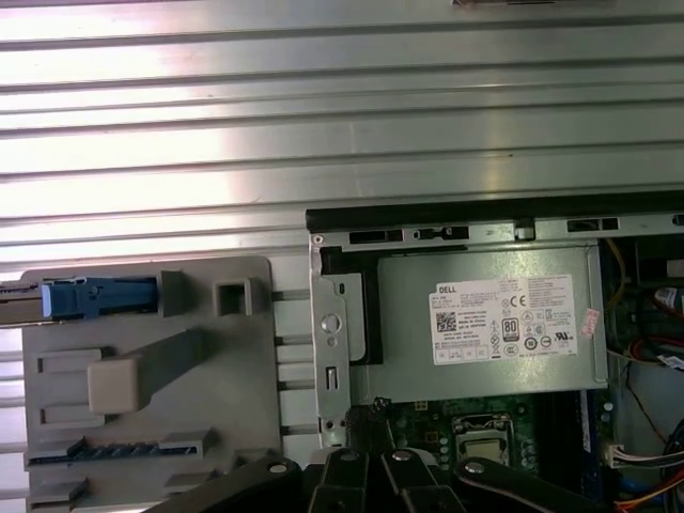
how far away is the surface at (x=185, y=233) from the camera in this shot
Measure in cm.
37.8 cm.
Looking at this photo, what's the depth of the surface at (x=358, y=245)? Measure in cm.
21.2 cm.
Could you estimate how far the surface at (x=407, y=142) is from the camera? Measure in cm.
38.4 cm.
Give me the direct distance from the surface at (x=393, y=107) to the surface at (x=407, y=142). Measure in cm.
3.5 cm.
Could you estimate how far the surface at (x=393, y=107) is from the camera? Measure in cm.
38.5 cm.
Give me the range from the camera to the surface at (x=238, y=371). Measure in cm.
36.9 cm.
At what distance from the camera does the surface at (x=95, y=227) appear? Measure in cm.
37.7 cm.
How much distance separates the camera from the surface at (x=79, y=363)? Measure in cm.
35.6 cm.
